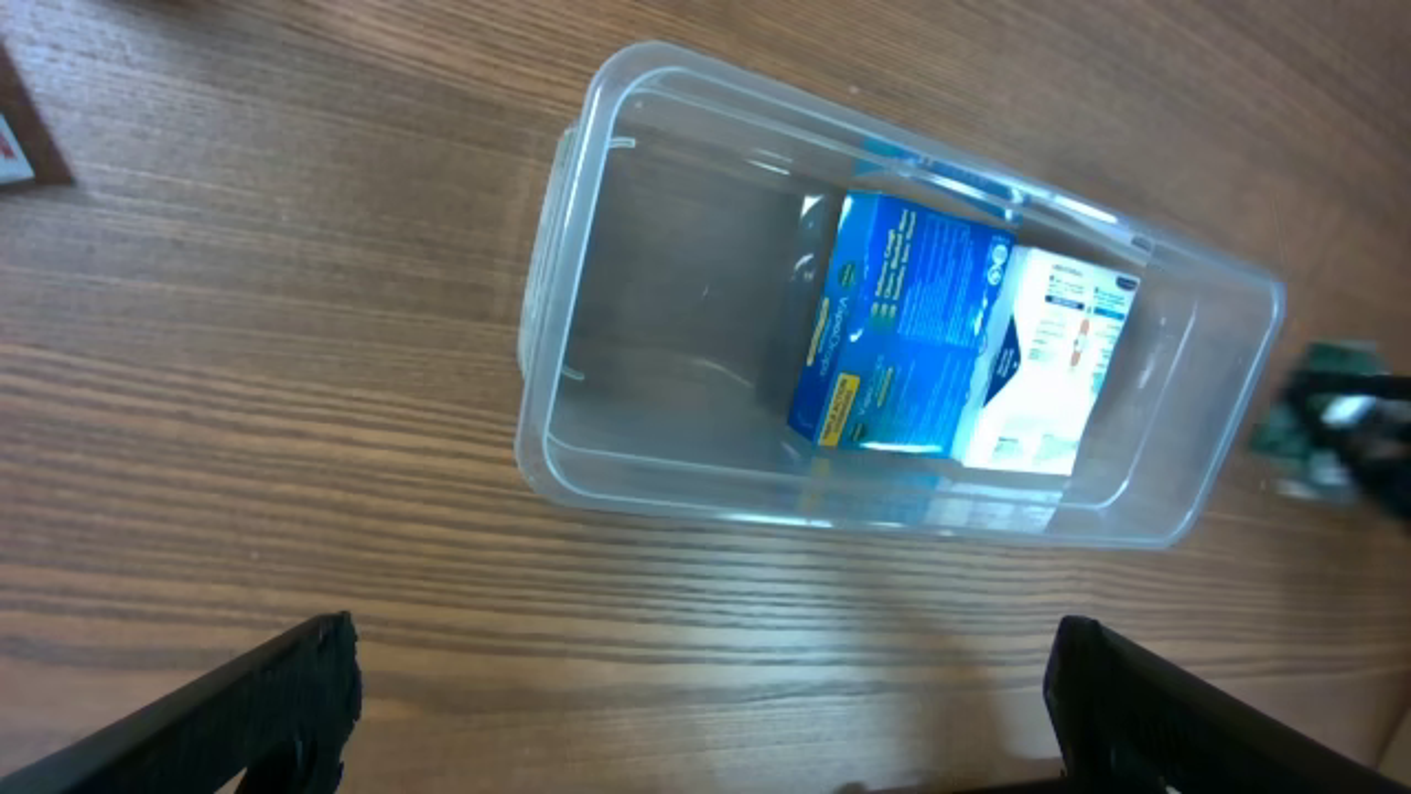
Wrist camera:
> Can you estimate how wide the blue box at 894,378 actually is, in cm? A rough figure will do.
Approximately 8cm.
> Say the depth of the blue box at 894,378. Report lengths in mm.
318mm or so.
